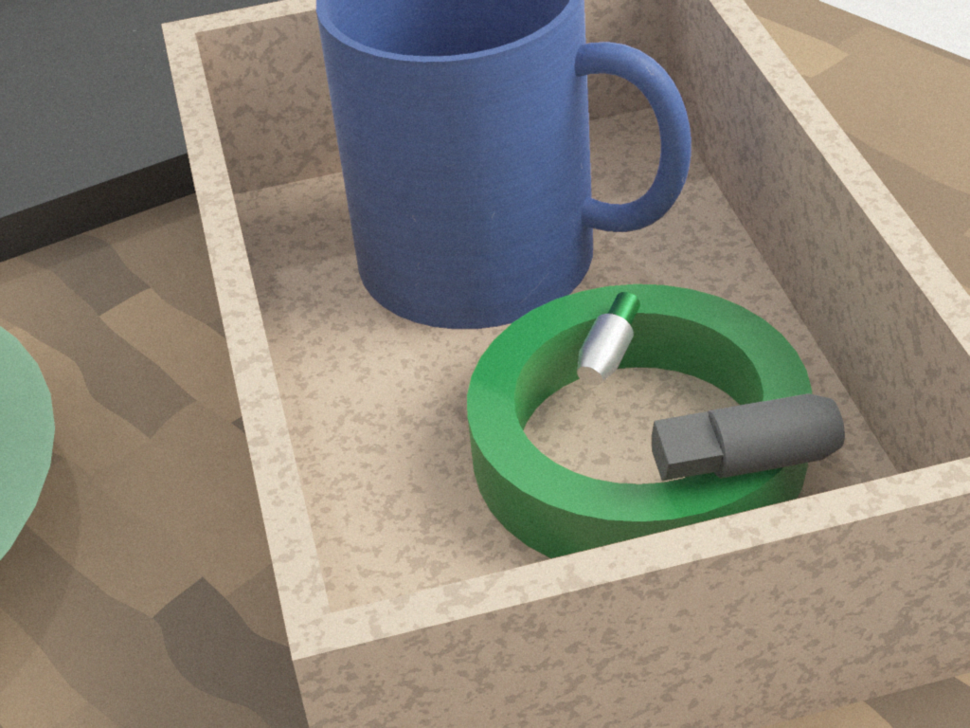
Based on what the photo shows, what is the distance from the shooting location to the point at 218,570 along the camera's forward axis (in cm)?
49.2

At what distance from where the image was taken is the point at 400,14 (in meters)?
0.567

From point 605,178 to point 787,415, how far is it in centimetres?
18.7

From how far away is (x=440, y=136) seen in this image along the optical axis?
0.508 metres

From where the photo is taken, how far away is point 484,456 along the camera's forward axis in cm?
48.2

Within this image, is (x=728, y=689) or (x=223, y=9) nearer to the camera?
(x=728, y=689)

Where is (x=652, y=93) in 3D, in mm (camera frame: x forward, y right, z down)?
(516, 53, -86)

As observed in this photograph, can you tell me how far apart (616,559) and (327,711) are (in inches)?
3.05

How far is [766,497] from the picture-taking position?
0.470 m

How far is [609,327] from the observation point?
50.7cm

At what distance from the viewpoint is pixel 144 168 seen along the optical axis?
622 millimetres

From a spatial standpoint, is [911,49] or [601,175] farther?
[911,49]

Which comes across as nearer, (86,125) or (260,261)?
(260,261)

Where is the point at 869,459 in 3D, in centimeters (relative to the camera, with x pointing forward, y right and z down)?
(50.2, 11.9, 2.9)

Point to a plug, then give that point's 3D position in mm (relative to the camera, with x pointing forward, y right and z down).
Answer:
(747, 437), at (456, 74, 21)

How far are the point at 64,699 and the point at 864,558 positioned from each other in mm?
226

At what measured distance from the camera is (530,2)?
0.560 metres

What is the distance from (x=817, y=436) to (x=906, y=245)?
6.1 cm
